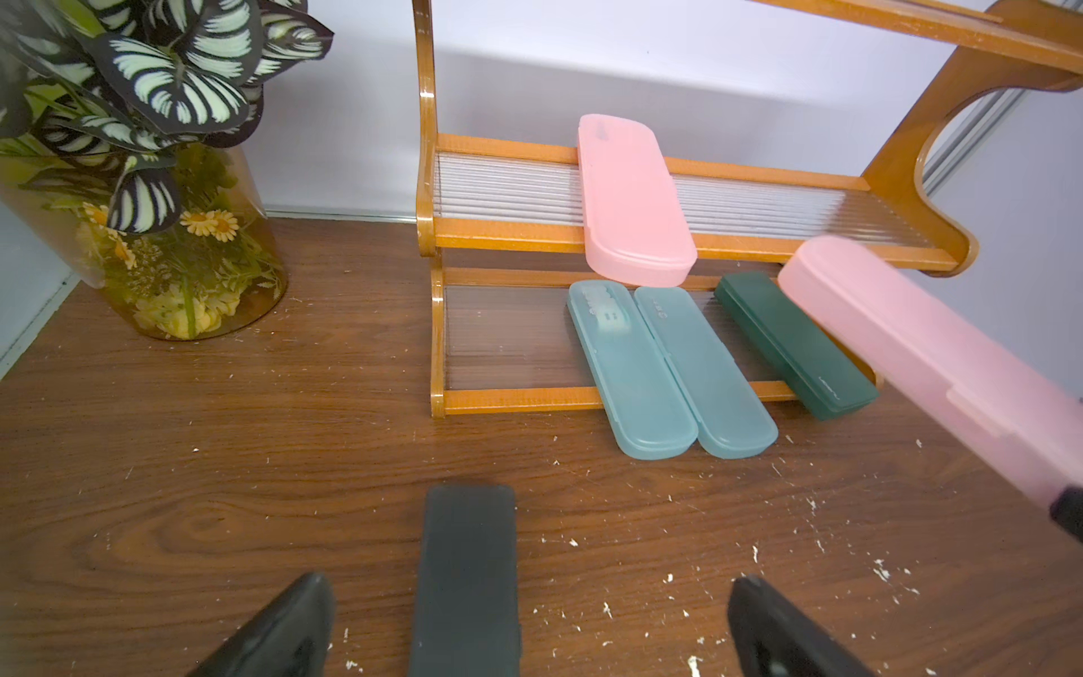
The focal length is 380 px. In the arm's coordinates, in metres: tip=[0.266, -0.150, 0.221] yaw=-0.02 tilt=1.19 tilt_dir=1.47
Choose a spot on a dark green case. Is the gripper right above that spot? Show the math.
Dark green case: pixel (832, 388)
Where the gripper would land: (485, 658)
Gap right in the image: about 0.338 m
Gap up in the image: about 0.213 m
Image right, in the arm's axes = (cos(yaw), sin(yaw)) = (cos(-0.02), sin(-0.02)) = (1.000, -0.020)
Image up, in the arm's axes = (-sin(yaw), cos(yaw)) = (0.020, 1.000)
Move = gap right * image right + gap up * image up = 0.338 * (1.000, -0.020) + 0.213 * (0.020, 1.000) = (0.342, 0.206) m
Goal = tip + move = (0.266, -0.150) + (0.342, 0.206) = (0.608, 0.056) m
Length of the move = sqrt(0.342^2 + 0.206^2) = 0.399 m
Lined up (within 0.02 m)? 0.399 >= 0.02, so no
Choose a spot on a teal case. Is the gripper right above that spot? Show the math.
Teal case: pixel (739, 431)
Where the gripper would land: (485, 658)
Gap right in the image: about 0.216 m
Gap up in the image: about 0.158 m
Image right, in the arm's axes = (cos(yaw), sin(yaw)) = (cos(-0.02), sin(-0.02)) = (1.000, -0.020)
Image up, in the arm's axes = (-sin(yaw), cos(yaw)) = (0.020, 1.000)
Move = gap right * image right + gap up * image up = 0.216 * (1.000, -0.020) + 0.158 * (0.020, 1.000) = (0.219, 0.154) m
Goal = tip + move = (0.266, -0.150) + (0.219, 0.154) = (0.485, 0.004) m
Length of the move = sqrt(0.219^2 + 0.154^2) = 0.268 m
Lined up (within 0.02 m)? 0.268 >= 0.02, so no
